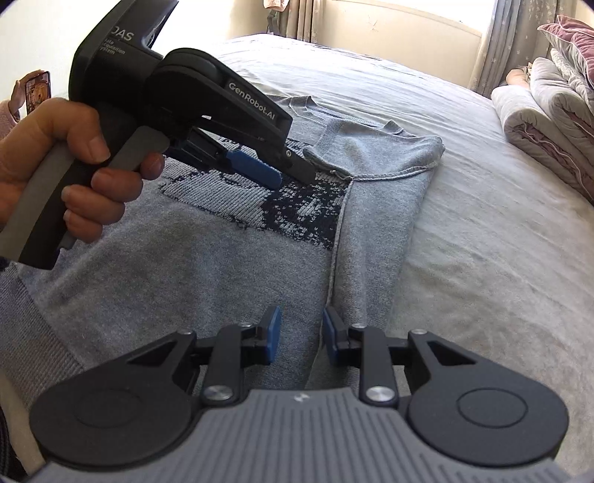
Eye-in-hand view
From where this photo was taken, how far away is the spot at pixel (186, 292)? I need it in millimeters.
approx. 176 mm

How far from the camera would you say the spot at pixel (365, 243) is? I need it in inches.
approx. 8.6 in

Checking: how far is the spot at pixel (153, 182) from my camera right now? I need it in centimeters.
approx. 25.9 cm

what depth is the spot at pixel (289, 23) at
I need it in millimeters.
approx. 1914 mm

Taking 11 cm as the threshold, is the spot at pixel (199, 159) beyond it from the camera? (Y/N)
Y

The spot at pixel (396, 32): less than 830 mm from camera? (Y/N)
N

